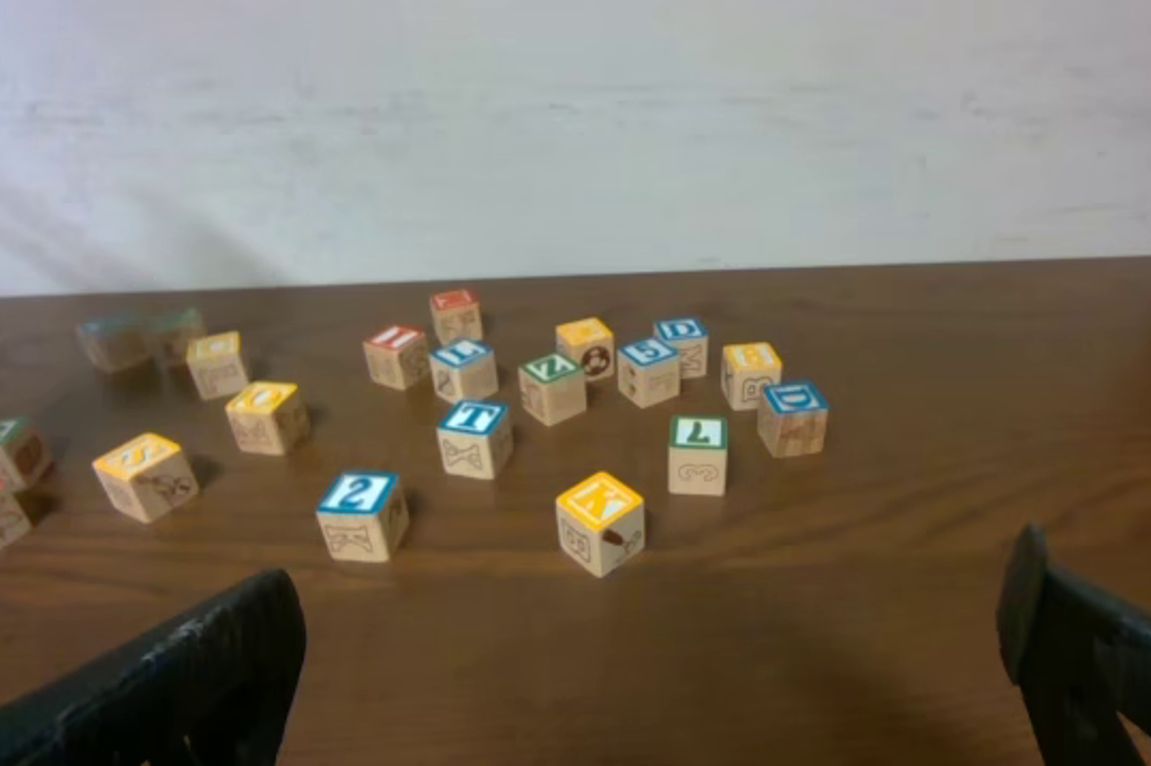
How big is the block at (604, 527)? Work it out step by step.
Actual span ≈ 4.2 cm
Opposite edges: (577, 484), (626, 562)
Span in the image = sqrt((626 - 577)^2 + (562 - 484)^2) = 92 px
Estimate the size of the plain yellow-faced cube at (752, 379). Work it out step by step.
Actual span ≈ 4.0 cm
Opposite edges: (752, 343), (752, 407)
Span in the image = 407 - 343 = 64 px
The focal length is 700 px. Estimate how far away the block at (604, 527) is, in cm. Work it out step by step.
Depth = focal length * actual span / span in the image = 700 * 4.2 / 92 = 32.0 cm
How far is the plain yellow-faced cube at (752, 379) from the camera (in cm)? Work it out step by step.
Depth = focal length * actual span / span in the image = 700 * 4.0 / 64 = 43.8 cm
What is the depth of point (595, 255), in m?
0.61
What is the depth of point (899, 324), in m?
0.53
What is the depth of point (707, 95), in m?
0.55
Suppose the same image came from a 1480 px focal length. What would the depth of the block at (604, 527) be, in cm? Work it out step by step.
Depth = focal length * actual span / span in the image = 1480 * 4.2 / 92 = 67.6 cm
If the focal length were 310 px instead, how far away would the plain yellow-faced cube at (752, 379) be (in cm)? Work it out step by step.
Depth = focal length * actual span / span in the image = 310 * 4.0 / 64 = 19.4 cm
